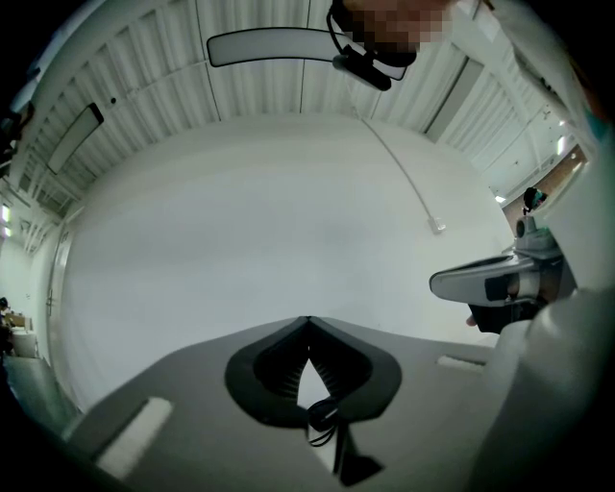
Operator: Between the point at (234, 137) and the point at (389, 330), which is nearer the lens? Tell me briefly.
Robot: Pretty sure it's the point at (389, 330).
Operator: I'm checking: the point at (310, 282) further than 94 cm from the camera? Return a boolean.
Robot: False
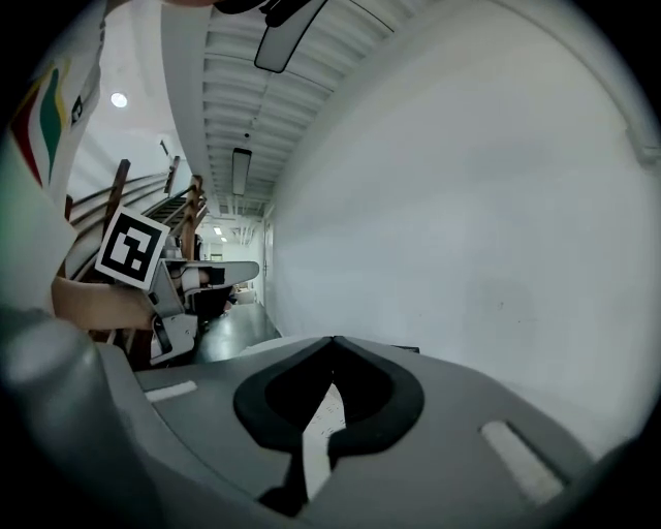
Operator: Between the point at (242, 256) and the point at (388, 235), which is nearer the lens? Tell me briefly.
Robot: Pretty sure it's the point at (388, 235).
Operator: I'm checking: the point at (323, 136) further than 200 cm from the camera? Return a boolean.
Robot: False
